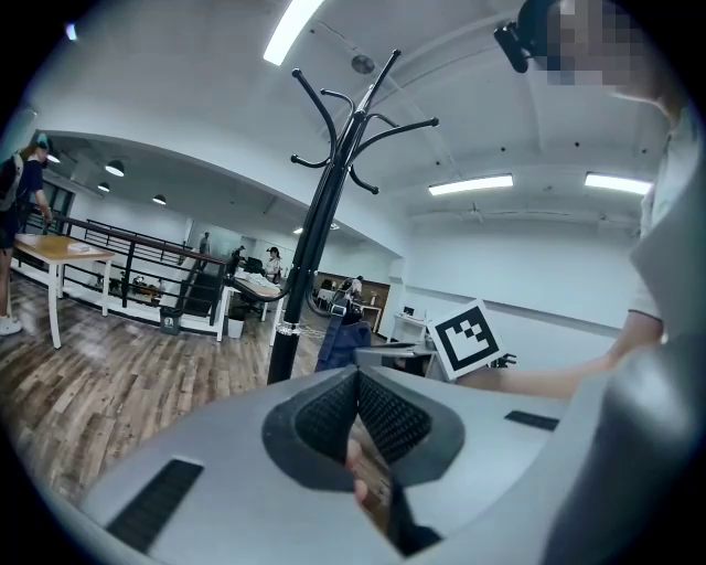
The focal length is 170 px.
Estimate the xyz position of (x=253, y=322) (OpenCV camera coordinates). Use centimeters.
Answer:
(-177.9, 72.8, 265.1)

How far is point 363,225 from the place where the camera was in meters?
3.057

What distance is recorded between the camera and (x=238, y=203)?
157.81 inches

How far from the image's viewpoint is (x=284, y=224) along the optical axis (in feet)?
16.009

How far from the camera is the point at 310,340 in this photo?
2.737 metres

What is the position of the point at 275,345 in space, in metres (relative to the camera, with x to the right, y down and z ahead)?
(-0.161, 0.132, 0.312)

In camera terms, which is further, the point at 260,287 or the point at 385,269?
the point at 385,269

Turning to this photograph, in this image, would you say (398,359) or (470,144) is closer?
(398,359)

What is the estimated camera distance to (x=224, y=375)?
3.824ft

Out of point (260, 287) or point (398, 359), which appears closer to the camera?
point (398, 359)

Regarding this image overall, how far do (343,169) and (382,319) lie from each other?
158.25 inches

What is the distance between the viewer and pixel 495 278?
2422mm

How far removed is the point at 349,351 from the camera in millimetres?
248

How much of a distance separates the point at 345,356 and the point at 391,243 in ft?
11.468

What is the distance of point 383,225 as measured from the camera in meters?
3.330

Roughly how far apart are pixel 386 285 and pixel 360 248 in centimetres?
127.4

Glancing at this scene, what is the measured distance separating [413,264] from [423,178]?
184.2 cm

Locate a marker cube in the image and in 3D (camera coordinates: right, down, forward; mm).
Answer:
(464, 338), at (112, 57, 144)
